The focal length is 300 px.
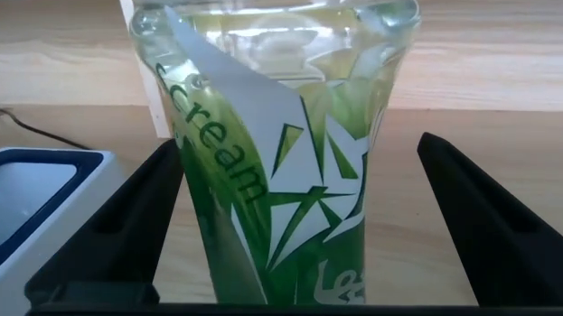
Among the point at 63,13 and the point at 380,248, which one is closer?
the point at 380,248

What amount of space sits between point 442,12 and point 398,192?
0.819 feet

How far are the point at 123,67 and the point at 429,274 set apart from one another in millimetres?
428

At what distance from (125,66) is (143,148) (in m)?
0.164

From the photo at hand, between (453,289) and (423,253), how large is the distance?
24 millimetres

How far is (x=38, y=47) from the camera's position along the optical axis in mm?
413

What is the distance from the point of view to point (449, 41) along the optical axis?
0.355 meters

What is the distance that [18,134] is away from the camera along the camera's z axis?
364 millimetres

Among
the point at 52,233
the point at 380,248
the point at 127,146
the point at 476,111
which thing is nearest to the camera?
the point at 52,233

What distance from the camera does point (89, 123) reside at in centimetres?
38.3

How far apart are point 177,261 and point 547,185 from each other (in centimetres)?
28.1

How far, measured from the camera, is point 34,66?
43.2 centimetres

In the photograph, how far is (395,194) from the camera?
217 mm

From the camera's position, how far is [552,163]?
25.5 centimetres

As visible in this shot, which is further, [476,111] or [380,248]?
[476,111]

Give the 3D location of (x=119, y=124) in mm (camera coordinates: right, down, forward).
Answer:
(-203, -43, 370)

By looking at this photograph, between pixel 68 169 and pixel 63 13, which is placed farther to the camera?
pixel 63 13

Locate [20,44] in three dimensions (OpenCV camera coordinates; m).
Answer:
(-0.370, -0.161, 0.418)

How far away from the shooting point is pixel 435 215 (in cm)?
19.6

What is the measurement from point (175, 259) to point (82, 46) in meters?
0.366

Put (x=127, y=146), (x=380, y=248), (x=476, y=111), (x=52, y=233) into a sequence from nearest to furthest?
(x=52, y=233) → (x=380, y=248) → (x=127, y=146) → (x=476, y=111)

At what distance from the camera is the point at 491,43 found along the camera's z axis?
349mm

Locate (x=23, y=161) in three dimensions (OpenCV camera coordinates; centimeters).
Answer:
(-16.4, 0.2, 18.7)
